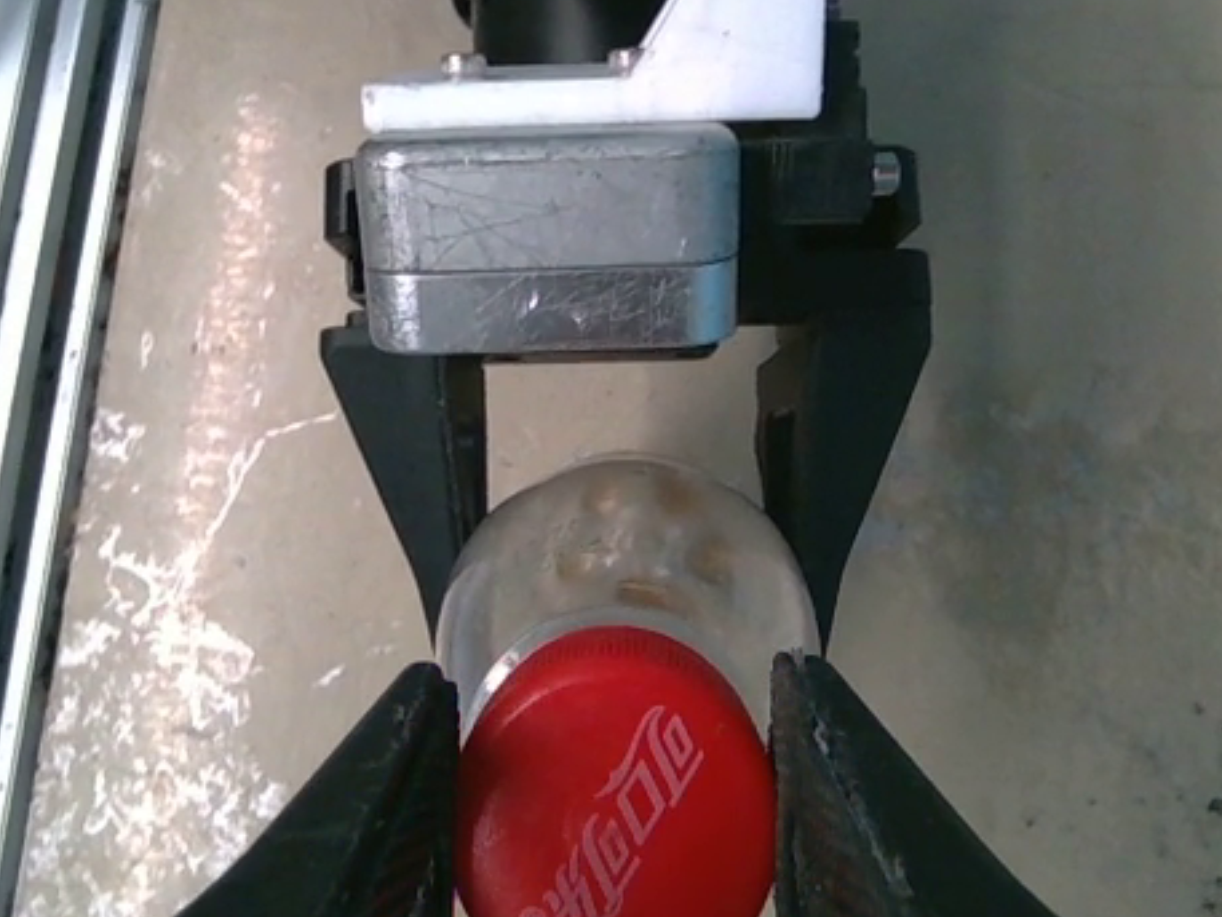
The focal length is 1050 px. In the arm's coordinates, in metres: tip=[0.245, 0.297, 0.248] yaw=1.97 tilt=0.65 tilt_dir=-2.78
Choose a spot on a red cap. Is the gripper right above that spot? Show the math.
Red cap: at (616, 814)
Spot straight below the gripper: (618, 714)
Gap right in the picture ≈ -0.001 m
Gap up in the picture ≈ -0.007 m
Picture right, in the arm's axes = (cos(yaw), sin(yaw)) = (cos(1.97), sin(1.97)) = (-0.389, 0.921)
Picture up, in the arm's axes = (-sin(yaw), cos(yaw)) = (-0.921, -0.389)
Move = gap right * picture right + gap up * picture up = -0.001 * (-0.389, 0.921) + (-0.007) * (-0.921, -0.389) = (0.007, 0.002) m
New position = tip + move = (0.245, 0.297) + (0.007, 0.002) = (0.252, 0.299) m
Length of the move = sqrt(0.007^2 + 0.002^2) = 0.007 m
Lined up (within 0.02 m)? 0.007 < 0.02, so yes
